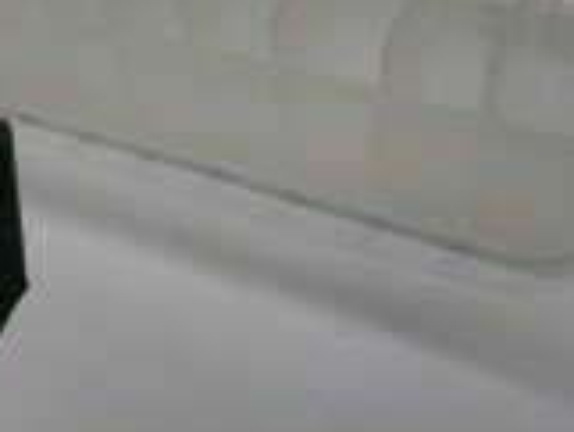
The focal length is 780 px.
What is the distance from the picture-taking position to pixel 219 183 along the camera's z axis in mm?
233

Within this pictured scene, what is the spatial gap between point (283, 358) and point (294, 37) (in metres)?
0.080

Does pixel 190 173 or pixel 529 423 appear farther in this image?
pixel 190 173

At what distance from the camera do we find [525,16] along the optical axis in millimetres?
195

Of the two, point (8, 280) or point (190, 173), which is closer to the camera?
point (8, 280)

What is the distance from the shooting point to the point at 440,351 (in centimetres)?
19.3

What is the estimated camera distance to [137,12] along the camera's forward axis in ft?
0.671

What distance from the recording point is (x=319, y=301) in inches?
8.04

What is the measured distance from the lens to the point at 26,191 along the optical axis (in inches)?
9.32

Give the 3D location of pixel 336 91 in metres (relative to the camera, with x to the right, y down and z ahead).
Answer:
(0.012, -0.029, 0.181)

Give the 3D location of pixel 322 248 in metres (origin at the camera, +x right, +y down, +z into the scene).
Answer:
(0.010, 0.008, 0.216)

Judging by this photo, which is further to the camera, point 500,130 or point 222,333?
point 222,333

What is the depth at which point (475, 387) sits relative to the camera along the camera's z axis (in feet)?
0.611

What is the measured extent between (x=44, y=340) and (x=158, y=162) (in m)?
0.067

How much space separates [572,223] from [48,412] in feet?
0.436

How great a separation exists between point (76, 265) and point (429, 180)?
0.099 meters

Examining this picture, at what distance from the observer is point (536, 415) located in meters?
0.181

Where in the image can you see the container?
(329, 8)
